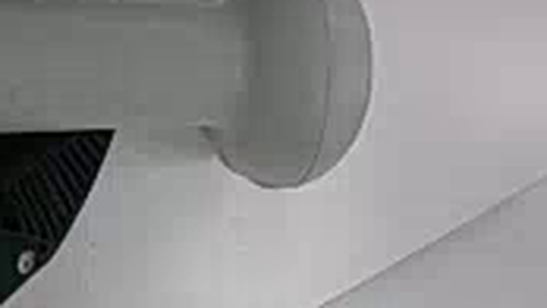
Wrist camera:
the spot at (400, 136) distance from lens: 12.4 inches
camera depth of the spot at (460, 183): 13.9 inches
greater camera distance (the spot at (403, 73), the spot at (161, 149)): the spot at (403, 73)
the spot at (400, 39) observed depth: 12.2 inches
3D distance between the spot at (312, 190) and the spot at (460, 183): 4.3 inches
